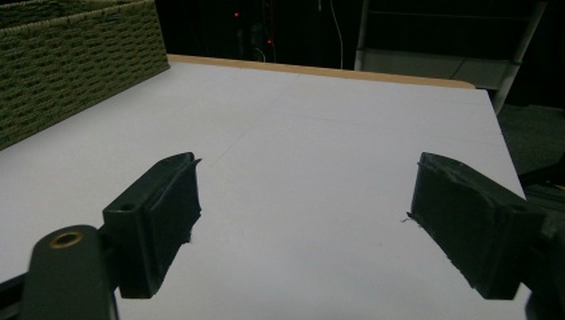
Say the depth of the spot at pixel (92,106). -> 42.5 centimetres
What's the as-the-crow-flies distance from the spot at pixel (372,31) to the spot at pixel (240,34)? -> 79.6 centimetres
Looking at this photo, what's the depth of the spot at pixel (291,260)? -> 20.1 centimetres
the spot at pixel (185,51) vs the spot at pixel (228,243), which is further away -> the spot at pixel (185,51)
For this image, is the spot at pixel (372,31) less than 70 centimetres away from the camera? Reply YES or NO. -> NO
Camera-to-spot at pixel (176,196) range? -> 8.1 centimetres
